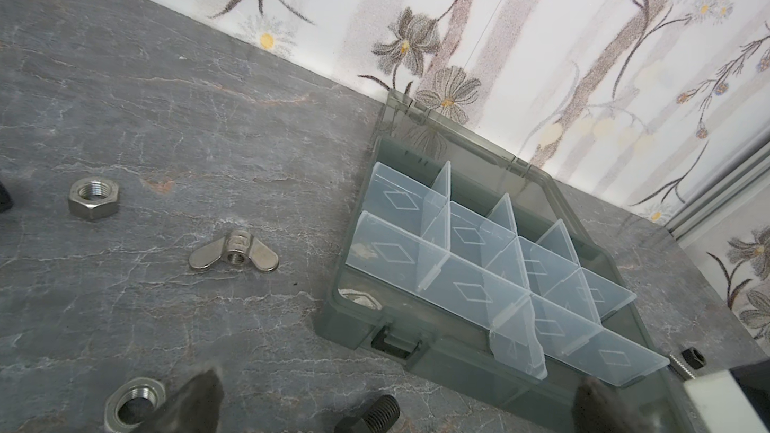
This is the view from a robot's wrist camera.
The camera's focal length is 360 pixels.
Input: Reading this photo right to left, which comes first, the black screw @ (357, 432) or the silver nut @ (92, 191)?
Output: the black screw
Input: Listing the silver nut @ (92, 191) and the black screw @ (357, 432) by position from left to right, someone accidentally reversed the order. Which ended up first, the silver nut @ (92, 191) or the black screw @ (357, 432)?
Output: the black screw
